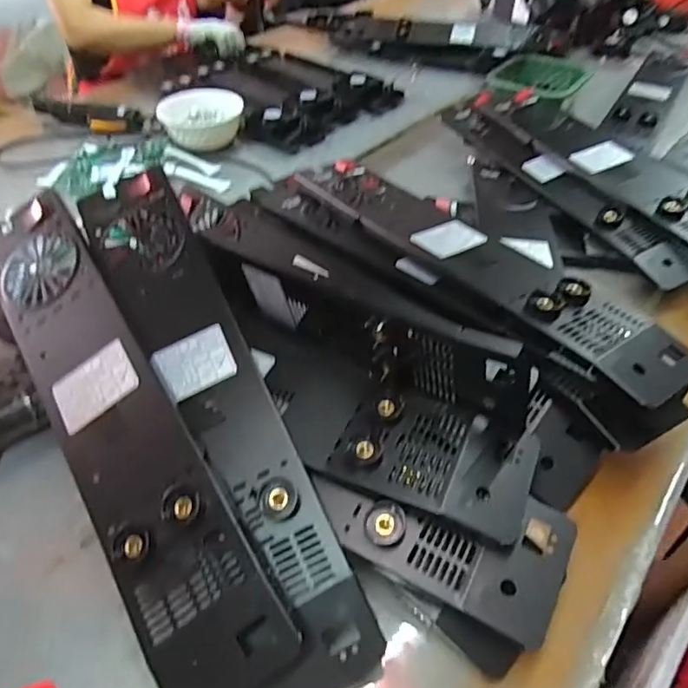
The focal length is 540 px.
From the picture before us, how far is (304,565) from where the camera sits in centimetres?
37.9

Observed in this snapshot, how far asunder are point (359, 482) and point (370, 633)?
0.103 meters

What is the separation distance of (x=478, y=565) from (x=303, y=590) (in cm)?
12.3

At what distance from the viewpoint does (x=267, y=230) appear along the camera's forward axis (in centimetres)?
63.5

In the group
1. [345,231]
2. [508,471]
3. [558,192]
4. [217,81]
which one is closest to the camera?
[508,471]

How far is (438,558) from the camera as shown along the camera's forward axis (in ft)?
1.255

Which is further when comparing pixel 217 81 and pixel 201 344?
pixel 217 81

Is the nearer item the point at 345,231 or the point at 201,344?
the point at 201,344

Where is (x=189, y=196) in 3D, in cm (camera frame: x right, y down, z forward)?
(-19.7, -18.9, 69.5)

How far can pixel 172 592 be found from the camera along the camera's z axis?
37.2 cm

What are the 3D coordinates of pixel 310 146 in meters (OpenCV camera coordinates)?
(-0.060, -0.357, 0.975)

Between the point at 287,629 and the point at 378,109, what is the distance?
99.1cm

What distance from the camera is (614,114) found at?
3.251 ft

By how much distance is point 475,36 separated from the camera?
4.295 feet

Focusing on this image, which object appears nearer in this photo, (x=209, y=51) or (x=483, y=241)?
(x=483, y=241)

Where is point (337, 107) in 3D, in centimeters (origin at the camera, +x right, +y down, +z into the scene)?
(-1.2, -44.9, 102.3)

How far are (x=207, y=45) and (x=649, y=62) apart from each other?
1001 mm

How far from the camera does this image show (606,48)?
127.3 centimetres

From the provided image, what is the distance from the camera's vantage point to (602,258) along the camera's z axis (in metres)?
0.668

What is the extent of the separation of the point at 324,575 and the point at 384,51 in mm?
1292

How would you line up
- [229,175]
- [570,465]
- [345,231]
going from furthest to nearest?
[229,175] → [345,231] → [570,465]

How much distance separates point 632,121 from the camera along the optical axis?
0.975 meters

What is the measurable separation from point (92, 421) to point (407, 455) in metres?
0.257
